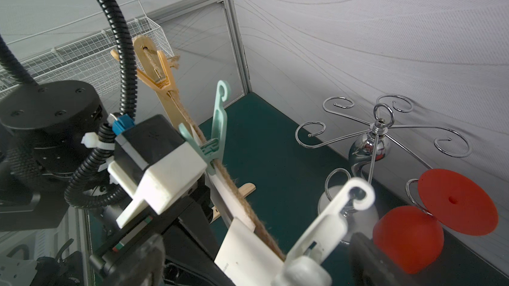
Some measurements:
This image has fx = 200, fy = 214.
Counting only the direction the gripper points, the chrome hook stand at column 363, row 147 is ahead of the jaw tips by 0.232 m.
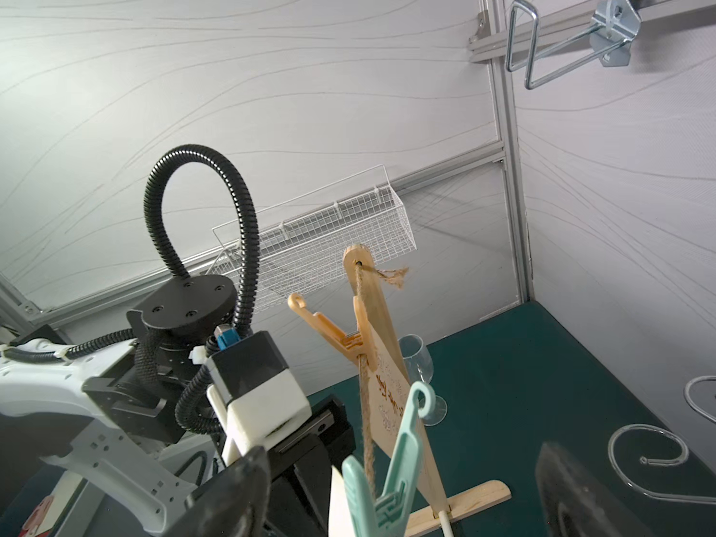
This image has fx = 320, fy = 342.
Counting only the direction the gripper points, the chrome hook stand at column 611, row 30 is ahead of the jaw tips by 0.327 m.
